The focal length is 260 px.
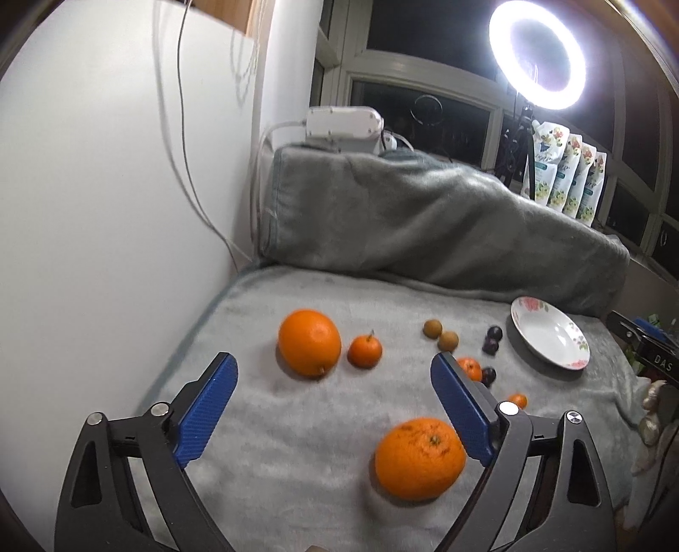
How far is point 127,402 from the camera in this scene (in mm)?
174

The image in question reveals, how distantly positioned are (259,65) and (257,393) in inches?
17.90

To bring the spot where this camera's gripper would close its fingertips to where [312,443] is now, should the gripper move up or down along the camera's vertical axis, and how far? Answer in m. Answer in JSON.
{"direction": "down", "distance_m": 0.105}

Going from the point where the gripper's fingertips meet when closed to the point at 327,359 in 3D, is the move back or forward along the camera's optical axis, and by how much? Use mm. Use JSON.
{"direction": "forward", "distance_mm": 119}

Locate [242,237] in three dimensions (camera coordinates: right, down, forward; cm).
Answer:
(-15.4, -7.4, 41.3)

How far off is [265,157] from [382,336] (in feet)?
1.075

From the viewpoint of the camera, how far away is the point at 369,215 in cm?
38.7

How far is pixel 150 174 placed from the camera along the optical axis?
18.3cm

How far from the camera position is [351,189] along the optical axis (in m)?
0.376

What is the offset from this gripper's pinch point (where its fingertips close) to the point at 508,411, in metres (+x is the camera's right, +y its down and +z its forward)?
(0.056, 0.007, -0.068)

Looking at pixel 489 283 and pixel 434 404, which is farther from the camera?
pixel 489 283

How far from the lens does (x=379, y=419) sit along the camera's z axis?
0.735ft

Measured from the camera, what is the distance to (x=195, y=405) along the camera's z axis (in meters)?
0.070

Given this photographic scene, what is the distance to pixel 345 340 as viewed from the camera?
1.034 ft

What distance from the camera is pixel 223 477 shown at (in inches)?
6.03

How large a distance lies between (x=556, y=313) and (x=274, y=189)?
0.548m

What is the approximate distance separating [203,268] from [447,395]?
1.048 ft

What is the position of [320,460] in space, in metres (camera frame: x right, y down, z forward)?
(-0.012, 0.150, 0.183)

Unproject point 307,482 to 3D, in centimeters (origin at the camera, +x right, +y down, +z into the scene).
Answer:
(-2.2, 16.0, 16.3)

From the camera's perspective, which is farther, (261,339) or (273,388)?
(261,339)

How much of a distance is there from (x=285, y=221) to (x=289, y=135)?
203 millimetres

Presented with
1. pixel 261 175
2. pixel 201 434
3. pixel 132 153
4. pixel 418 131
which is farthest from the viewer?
pixel 418 131

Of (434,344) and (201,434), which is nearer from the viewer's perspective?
(201,434)

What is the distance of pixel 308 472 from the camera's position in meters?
0.171

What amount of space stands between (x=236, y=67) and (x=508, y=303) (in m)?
0.605

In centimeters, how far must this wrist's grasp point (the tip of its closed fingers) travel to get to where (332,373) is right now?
15.3

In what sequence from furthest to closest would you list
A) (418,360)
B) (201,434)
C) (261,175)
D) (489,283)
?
(489,283) → (261,175) → (418,360) → (201,434)
